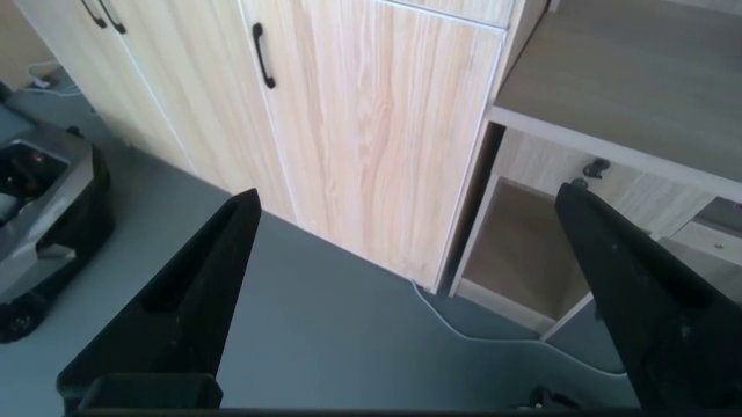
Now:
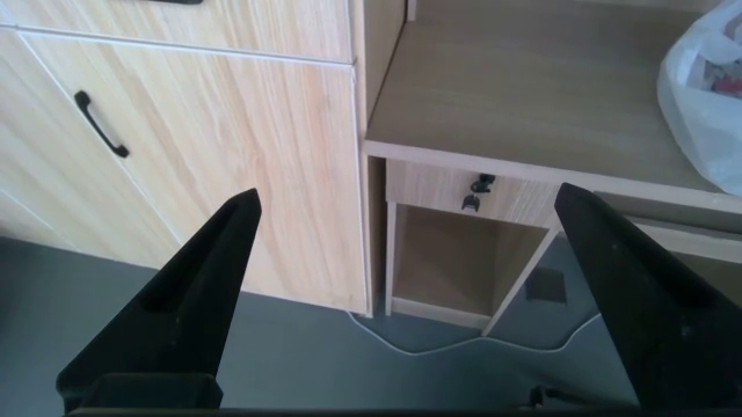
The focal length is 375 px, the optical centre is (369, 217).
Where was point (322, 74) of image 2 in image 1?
[475, 35]
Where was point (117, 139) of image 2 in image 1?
[271, 71]
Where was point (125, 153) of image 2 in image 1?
[272, 85]
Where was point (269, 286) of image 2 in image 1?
[350, 240]
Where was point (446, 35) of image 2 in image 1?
[585, 29]
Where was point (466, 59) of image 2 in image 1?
[602, 53]
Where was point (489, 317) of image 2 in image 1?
[554, 322]
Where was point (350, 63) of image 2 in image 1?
[504, 28]
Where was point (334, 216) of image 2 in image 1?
[437, 177]
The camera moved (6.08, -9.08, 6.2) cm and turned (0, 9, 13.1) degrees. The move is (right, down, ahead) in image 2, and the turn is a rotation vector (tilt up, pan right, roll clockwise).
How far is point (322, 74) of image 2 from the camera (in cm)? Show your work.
Match in image 1: (475, 35)
Lens distortion: small
Corrected for the turn = (475, 35) rotated by (0, -9, -13.1) degrees = (372, 27)
Shift in x = 372 - 322 = 50 px
Pixels from centre = 372 - 369 = 3 px
Depth = (focal length * move right - pixels from centre * move ahead) / shift = (375 * 6.08 - 3 * 6.2) / 50 = (2280 - 18.6) / 50 = 2261.4 / 50 = 45.2 cm
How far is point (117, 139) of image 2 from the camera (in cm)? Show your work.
Match in image 1: (271, 71)
Lens distortion: small
Corrected for the turn = (271, 71) rotated by (0, -9, -13.1) degrees = (172, 96)
Shift in x = 172 - 117 = 55 px
Pixels from centre = 172 - 369 = -197 px
Depth = (focal length * move right - pixels from centre * move ahead) / shift = (375 * 6.08 - (-197) * 6.2) / 55 = (2280 - (-1221.4)) / 55 = 3501.4 / 55 = 63.7 cm
